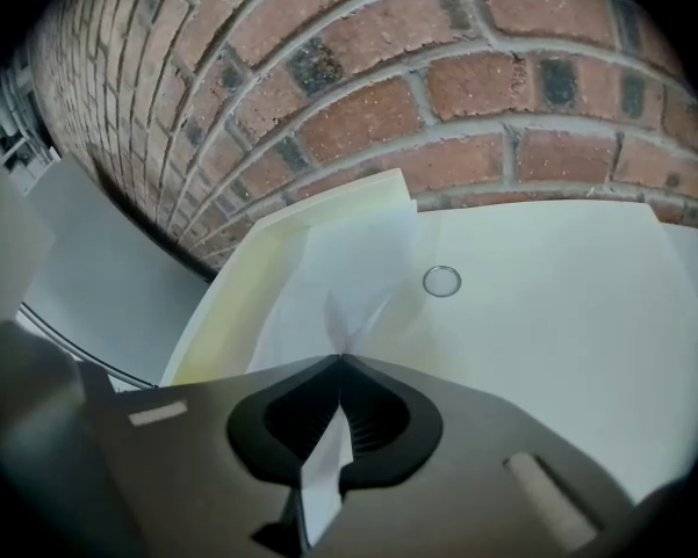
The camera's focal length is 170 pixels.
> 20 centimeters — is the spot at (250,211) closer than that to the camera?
nope
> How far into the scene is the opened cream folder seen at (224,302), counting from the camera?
about 19.5 centimeters
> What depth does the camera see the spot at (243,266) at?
about 21.9 centimeters
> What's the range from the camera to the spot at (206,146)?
about 16.2 centimeters
